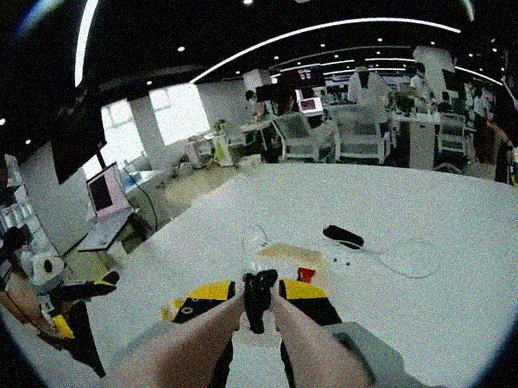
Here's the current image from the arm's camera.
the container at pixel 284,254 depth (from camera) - 42.0 cm
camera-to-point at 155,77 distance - 314.2 cm
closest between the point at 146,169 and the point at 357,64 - the point at 357,64
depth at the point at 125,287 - 41.7 cm
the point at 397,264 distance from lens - 29.4 cm
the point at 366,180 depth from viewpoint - 64.5 cm
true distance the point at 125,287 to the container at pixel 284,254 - 52.3 cm
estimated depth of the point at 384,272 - 29.3 cm
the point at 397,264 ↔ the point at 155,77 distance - 494.4 cm
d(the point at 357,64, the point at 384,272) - 218.9 cm
